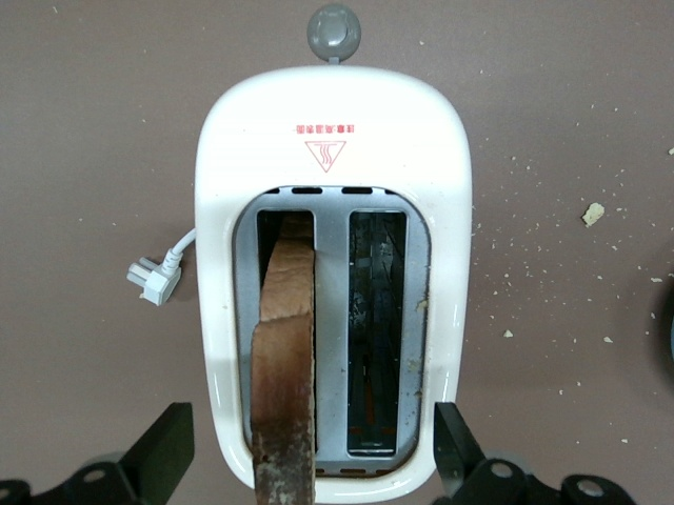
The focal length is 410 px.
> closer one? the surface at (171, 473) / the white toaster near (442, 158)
surface at (171, 473)
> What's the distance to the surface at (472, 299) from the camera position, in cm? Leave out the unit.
35.7
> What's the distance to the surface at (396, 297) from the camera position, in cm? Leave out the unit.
20.5
